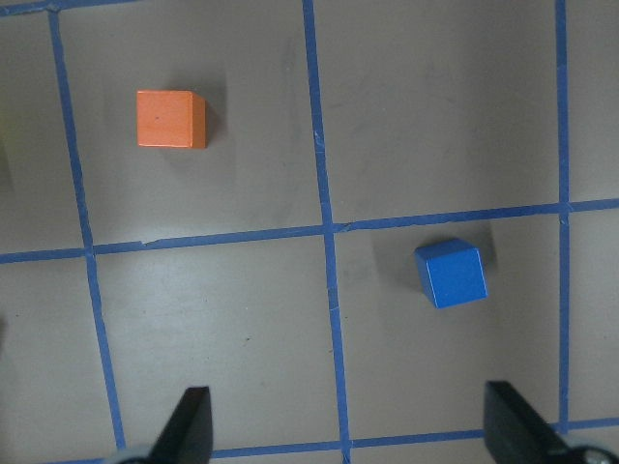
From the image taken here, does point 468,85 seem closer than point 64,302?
Yes

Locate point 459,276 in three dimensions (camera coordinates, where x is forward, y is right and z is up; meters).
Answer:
(0.408, 0.135, -0.041)

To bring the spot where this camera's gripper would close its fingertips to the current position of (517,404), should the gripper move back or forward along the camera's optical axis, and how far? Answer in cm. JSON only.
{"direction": "back", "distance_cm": 3.4}

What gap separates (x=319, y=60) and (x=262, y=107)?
2.77 inches

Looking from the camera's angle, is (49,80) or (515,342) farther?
(515,342)

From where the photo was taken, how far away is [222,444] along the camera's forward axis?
0.490 metres

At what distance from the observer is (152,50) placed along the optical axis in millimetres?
428

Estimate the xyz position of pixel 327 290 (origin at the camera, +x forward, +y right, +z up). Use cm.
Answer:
(46.3, 1.6, -6.0)

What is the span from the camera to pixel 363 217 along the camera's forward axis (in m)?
0.451

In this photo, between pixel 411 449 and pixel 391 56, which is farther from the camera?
pixel 411 449

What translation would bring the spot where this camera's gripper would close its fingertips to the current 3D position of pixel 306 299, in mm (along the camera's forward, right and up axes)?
(304, -17, -12)

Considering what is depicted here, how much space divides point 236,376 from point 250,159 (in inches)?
8.98

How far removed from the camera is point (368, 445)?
1.606ft

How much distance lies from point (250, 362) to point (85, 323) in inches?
6.95

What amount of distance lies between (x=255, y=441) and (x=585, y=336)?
1.205 feet

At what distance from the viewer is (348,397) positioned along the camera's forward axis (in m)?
0.481

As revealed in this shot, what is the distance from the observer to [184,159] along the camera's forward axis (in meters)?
0.444

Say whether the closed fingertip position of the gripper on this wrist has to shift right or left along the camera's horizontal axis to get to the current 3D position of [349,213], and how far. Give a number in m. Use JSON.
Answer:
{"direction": "right", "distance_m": 0.026}

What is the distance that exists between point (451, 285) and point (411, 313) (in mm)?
71

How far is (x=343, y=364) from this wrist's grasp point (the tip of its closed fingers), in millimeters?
327

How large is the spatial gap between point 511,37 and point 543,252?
8.38 inches

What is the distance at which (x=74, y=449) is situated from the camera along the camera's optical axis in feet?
1.613

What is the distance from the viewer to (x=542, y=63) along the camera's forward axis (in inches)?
16.83

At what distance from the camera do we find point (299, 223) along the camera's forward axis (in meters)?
0.453

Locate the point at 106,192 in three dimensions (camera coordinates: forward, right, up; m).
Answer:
(0.449, -0.204, 0.039)
